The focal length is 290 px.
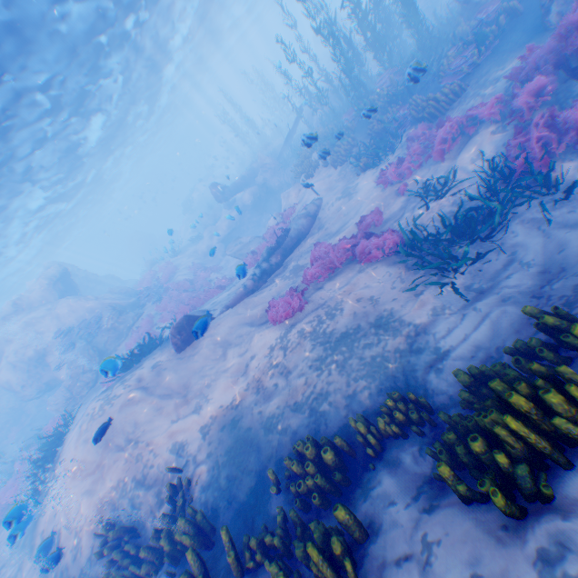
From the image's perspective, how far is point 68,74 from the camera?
49.0ft

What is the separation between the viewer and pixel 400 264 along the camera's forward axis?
8.42 metres

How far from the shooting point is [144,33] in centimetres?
1847

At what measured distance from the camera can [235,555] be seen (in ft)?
14.1

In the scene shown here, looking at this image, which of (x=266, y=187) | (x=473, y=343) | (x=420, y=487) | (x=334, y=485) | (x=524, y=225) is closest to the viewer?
(x=420, y=487)

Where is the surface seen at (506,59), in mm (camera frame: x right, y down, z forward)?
(7245, -7644, 9674)

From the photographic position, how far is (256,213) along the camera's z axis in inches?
1108

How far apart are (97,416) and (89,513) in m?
2.55

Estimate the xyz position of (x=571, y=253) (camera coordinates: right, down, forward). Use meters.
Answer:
(5.14, -0.66, 5.31)

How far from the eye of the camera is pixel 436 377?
5.52m

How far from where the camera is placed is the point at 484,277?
649cm

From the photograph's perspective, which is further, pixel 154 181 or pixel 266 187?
pixel 154 181

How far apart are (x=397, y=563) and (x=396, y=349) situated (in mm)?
3908

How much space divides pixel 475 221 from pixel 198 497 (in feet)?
31.4

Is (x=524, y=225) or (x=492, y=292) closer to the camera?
(x=492, y=292)

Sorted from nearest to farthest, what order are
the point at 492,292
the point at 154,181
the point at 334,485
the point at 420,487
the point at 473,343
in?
the point at 420,487, the point at 334,485, the point at 473,343, the point at 492,292, the point at 154,181

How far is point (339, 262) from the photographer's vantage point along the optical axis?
1007 centimetres

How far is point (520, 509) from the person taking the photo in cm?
268

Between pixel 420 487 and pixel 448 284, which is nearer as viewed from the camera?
pixel 420 487

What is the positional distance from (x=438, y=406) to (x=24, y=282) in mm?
59448

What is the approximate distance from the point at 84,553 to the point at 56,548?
77.3 inches

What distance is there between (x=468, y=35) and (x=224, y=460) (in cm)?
1945

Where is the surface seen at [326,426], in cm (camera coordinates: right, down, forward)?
(79, 287, 609)
